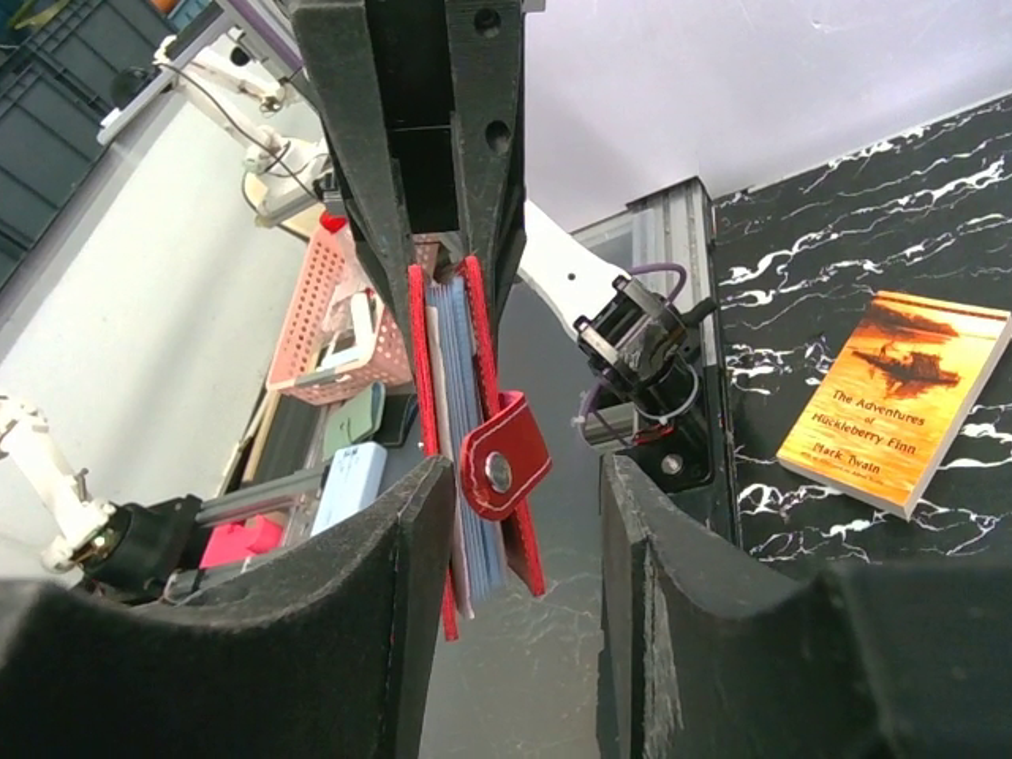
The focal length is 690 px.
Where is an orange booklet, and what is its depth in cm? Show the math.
Location: (883, 415)
Opposite edges: (839, 356), (960, 425)
Size in pixels = √((960 - 839)² + (425 - 356)²) = 139 px
Real size ≈ 10.9 cm
Distance = focal length × real size / size in pixels = 690 × 10.9 / 139 = 54.1 cm
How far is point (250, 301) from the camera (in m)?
2.640
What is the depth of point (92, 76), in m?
2.326
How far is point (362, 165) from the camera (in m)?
0.214
